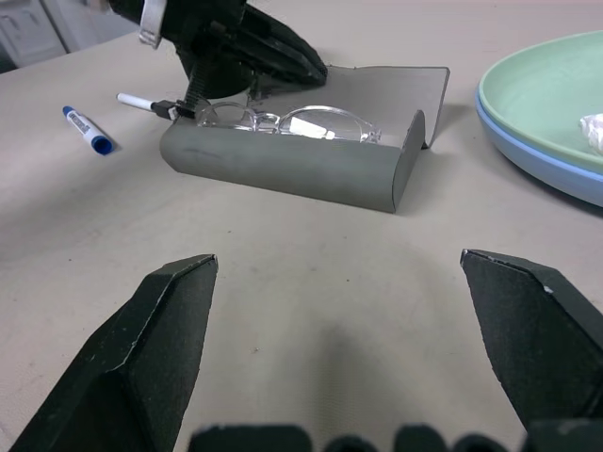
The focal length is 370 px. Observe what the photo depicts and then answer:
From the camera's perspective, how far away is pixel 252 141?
0.204 m

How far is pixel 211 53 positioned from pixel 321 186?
0.121 meters

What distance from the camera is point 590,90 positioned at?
23.2 cm

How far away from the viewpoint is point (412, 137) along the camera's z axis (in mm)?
181

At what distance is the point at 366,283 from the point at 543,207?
3.61 inches

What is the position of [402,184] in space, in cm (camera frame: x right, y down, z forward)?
(5.3, -2.1, 18.5)

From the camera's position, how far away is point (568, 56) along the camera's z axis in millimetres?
228

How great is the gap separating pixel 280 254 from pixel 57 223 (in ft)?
0.485

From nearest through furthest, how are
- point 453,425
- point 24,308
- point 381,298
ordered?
point 453,425
point 381,298
point 24,308

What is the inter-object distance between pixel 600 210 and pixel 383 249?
0.321 feet

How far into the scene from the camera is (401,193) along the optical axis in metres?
0.187

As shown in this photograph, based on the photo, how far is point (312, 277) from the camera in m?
0.161

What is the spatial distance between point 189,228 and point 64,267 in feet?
0.222

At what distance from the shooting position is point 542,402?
7.0 centimetres

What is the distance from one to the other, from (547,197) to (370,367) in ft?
0.397

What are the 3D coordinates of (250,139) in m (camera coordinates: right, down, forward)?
(-0.026, -0.047, 0.206)

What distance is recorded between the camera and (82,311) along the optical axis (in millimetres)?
168

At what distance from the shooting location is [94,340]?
6.3 cm

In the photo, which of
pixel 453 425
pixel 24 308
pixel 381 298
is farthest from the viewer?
pixel 24 308

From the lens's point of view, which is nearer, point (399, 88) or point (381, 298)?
point (381, 298)

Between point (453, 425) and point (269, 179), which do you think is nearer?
point (453, 425)

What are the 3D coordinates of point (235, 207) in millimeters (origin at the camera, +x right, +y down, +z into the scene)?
(-34, -10, 207)

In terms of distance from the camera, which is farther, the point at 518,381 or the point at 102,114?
the point at 102,114
